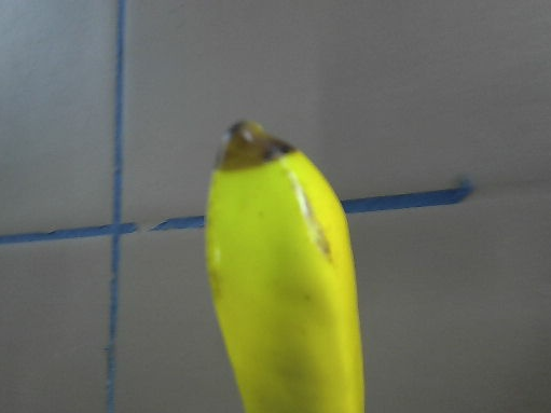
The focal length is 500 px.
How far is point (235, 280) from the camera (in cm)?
11.9
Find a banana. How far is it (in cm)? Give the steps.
Location: (278, 248)
Edge pixels: (220, 326), (357, 313)
Span in the image = √((357 − 220)² + (326 − 313)²) = 138 px
True span ≈ 3.4 cm
Distance = focal length × true span ÷ span in the image = 500 × 3.4 ÷ 138 = 12.3 cm
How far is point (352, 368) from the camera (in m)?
0.122
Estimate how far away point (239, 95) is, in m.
0.419
